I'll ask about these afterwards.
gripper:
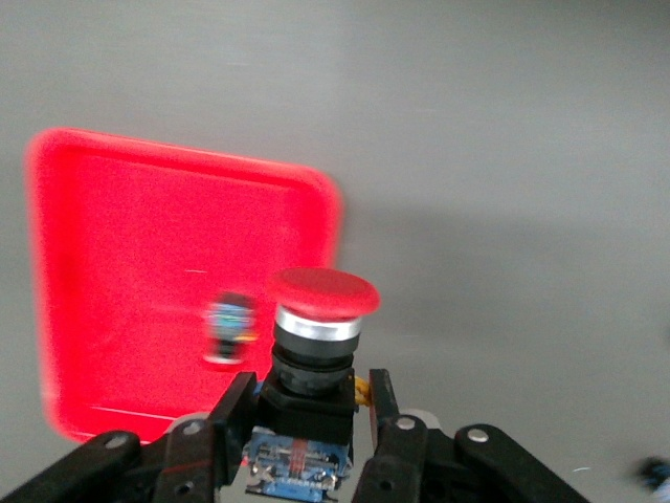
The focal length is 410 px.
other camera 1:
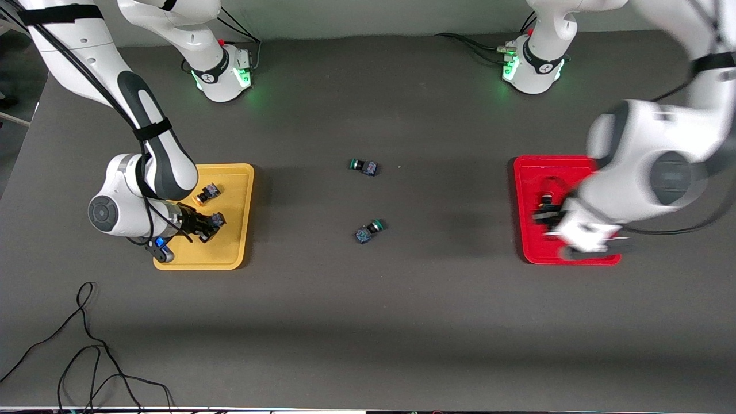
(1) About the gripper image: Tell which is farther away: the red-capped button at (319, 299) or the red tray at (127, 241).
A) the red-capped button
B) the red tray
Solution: B
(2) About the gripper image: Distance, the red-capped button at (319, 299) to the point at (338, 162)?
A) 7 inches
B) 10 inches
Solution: B
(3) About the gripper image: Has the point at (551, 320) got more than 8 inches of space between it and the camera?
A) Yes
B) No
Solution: A
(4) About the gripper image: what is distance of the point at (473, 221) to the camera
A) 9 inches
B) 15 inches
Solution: B
